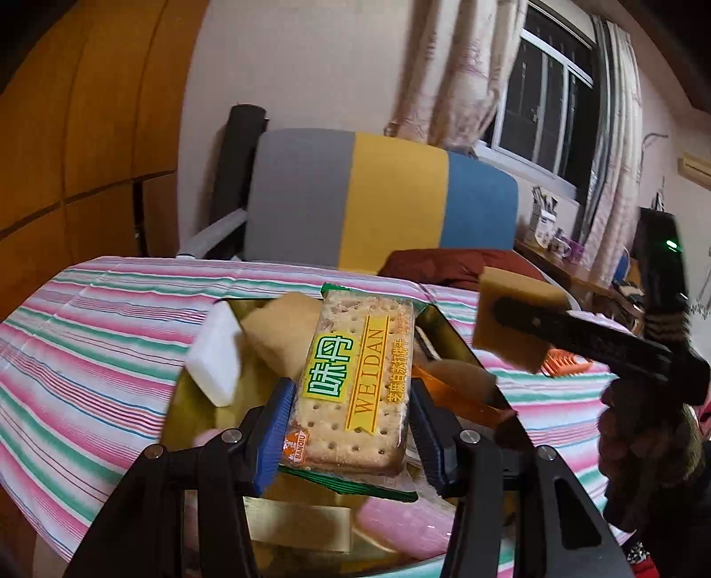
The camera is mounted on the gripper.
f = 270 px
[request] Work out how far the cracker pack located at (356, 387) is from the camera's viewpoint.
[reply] That's 10.7 centimetres.
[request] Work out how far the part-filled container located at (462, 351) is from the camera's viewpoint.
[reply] That's 27.5 centimetres.
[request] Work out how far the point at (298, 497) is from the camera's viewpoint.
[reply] That's 17.4 centimetres.
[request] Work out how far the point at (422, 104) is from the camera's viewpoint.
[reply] That's 91.4 centimetres.
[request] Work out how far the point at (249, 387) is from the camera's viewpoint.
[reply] That's 25.1 centimetres.
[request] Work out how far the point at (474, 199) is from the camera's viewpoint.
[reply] That's 97.1 centimetres.
